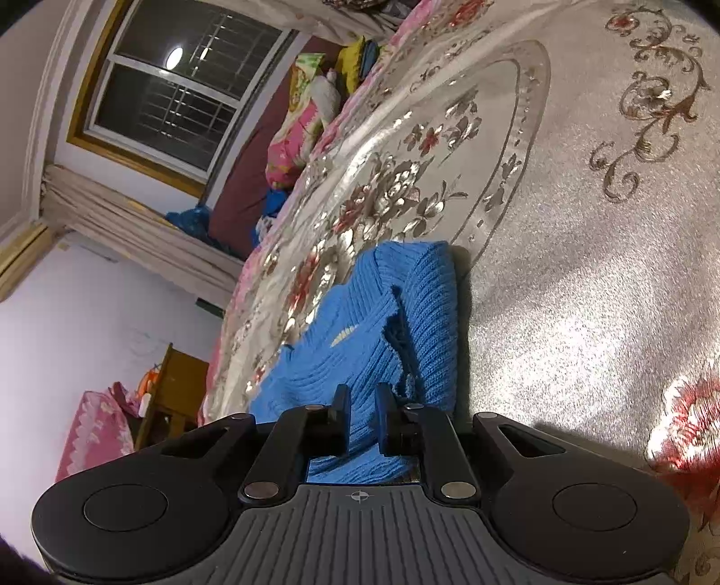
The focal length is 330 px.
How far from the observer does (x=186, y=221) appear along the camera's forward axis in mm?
2228

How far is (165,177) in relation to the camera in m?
2.09

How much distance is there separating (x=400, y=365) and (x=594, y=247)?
10.2 centimetres

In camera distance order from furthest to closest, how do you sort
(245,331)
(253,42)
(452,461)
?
(253,42) > (245,331) > (452,461)

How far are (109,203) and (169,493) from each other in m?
2.82

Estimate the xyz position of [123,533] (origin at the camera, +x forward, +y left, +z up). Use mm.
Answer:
(35, 38, -36)

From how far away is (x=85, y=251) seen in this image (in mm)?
2029

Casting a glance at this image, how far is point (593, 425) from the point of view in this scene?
0.09m

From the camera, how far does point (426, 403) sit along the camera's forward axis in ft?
0.47

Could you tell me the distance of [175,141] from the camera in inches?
81.92

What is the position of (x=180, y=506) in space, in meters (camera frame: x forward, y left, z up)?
(0.046, 0.032, -0.035)

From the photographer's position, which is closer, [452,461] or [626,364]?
[452,461]

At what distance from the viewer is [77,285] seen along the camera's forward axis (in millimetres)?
1833

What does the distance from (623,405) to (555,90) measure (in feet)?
0.65

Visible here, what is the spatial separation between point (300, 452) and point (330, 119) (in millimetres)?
1590

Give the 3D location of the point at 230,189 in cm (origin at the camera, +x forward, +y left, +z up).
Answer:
(207.4, 88.7, 82.5)

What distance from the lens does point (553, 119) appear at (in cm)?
15.6

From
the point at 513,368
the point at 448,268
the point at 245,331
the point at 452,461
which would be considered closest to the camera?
the point at 452,461

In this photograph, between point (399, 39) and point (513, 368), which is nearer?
point (513, 368)

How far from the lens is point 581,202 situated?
0.408 ft

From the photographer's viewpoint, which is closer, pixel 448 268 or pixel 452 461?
pixel 452 461

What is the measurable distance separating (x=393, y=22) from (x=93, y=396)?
2.65 meters

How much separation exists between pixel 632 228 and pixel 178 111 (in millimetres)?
2767
